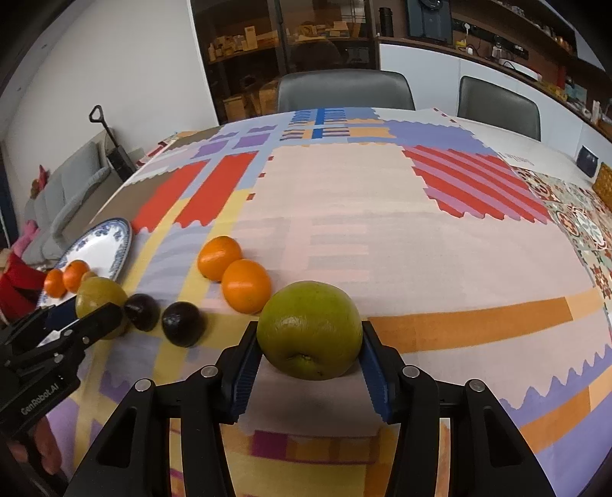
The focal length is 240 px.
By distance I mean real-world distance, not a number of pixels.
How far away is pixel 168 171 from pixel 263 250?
31.9 cm

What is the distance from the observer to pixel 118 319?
12.2 cm

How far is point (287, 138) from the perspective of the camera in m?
0.354

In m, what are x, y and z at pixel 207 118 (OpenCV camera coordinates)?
(-0.697, -0.991, 1.275)

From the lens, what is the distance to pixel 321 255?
0.571 feet

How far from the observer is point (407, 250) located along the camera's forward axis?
16.8cm

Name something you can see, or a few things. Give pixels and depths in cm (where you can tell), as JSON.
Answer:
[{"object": "sofa", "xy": [73, 180]}, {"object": "green fruit", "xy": [310, 329], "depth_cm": 8.8}]

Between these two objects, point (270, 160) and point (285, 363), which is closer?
point (285, 363)

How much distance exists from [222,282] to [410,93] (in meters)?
0.672

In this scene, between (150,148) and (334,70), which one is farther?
(150,148)

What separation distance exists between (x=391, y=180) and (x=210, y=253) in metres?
0.196

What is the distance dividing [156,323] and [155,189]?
10.62 inches

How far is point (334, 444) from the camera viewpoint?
92 mm

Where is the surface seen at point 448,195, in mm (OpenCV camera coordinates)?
(146, -72, 210)

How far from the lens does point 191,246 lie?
0.200 metres

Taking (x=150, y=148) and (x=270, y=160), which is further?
(x=150, y=148)

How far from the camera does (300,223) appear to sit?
7.91 inches

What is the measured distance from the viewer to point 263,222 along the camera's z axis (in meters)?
0.208
